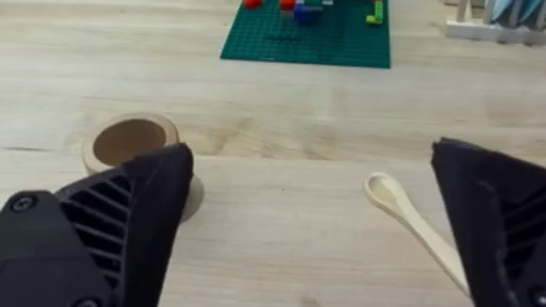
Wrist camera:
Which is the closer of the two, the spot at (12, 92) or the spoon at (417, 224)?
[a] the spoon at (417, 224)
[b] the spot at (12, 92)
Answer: a
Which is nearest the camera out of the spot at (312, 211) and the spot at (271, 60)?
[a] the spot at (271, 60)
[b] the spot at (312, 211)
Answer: b
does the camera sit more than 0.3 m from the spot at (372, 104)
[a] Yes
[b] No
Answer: a
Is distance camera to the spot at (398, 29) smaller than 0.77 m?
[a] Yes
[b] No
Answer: a
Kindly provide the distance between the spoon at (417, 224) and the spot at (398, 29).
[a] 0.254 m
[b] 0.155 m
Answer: a
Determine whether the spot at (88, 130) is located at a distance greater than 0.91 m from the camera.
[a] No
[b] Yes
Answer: a
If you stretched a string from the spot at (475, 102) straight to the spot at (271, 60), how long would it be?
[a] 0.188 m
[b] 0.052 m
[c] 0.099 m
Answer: a
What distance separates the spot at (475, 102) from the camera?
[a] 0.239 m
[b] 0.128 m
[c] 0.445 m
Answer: c
